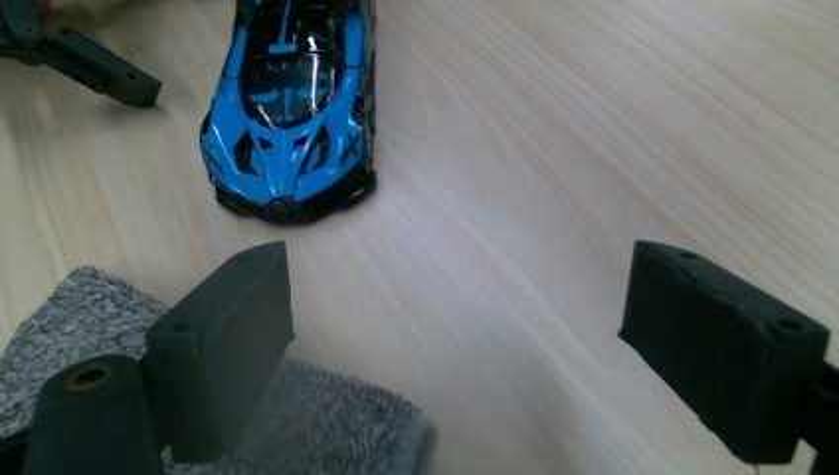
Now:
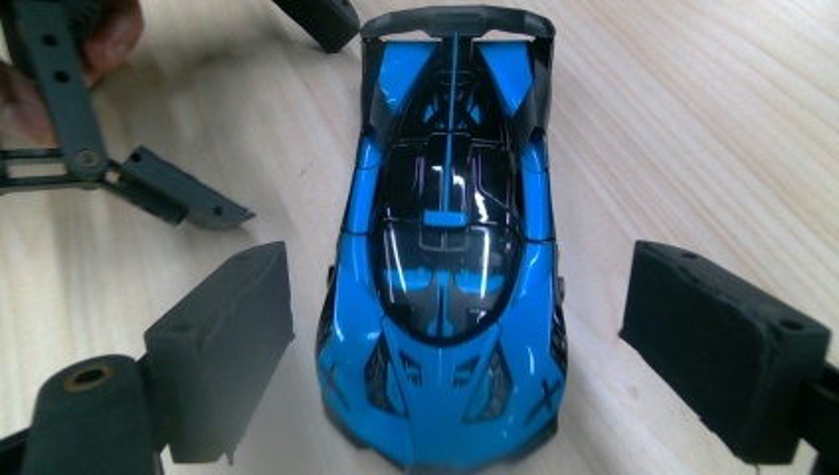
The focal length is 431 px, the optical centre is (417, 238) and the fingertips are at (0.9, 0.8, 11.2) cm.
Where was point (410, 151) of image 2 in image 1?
[266, 17]
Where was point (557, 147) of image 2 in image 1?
[388, 30]
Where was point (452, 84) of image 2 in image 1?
out of view
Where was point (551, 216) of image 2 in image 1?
[364, 54]
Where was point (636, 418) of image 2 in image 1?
[433, 178]
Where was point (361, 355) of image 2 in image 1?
[231, 141]
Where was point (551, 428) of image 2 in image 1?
[366, 178]
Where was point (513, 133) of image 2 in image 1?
[341, 3]
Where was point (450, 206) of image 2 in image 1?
[286, 40]
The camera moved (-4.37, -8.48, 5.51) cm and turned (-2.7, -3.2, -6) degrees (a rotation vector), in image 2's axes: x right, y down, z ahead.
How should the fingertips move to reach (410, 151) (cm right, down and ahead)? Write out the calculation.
Same point in image 1: (266, 17)
Lens distortion: small
Corrected for the turn = (266, 17) rotated by (2.7, 3.2, 6) degrees = (314, -19)
Disparity in y = -19 − 151 = -170 px
Pixels from centre = -19 − 238 = -257 px
Depth = (focal length × move down − pixels from centre × move ahead) ÷ disparity = (431 × (-8.48) − (-257) × 5.51) ÷ (-170) = (-3654.88 − (-1416.07)) ÷ (-170) = -2238.81 ÷ (-170) = 13.2 cm
Right of the camera = (x − centre x) × depth ÷ focal length = (410 − 417) × 13.2 ÷ 431 = -0.2 cm
Down from the camera = (y − centre y) × depth ÷ focal length = (151 − 238) × 13.2 ÷ 431 = -2.7 cm
Offset = (right, down, depth) − fingertips = (-0.2, -2.7, 13.2) − (0.9, 0.8, 11.2) = (-1.1, -3.5, 2.0) cm
Would closing now pinch that exact spot? no
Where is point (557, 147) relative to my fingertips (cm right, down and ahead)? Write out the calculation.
Same point in image 1: (388, 30)
Lens distortion: small
Corrected for the turn = (388, 30) rotated by (2.7, 3.2, 6) degrees = (435, 4)
Disparity in y = 4 − 147 = -143 px
Pixels from centre = 4 − 238 = -234 px
Depth = (focal length × move down − pixels from centre × move ahead) ÷ disparity = (431 × (-8.48) − (-234) × 5.51) ÷ (-143) = (-3654.88 − (-1289.34)) ÷ (-143) = -2365.54 ÷ (-143) = 16.5 cm
Right of the camera = (x − centre x) × depth ÷ focal length = (557 − 417) × 16.5 ÷ 431 = 5.4 cm
Down from the camera = (y − centre y) × depth ÷ focal length = (147 − 238) × 16.5 ÷ 431 = -3.5 cm
Offset = (right, down, depth) − fingertips = (5.4, -3.5, 16.5) − (0.9, 0.8, 11.2) = (4.5, -4.3, 5.3) cm
Would closing now pinch that exact spot? no
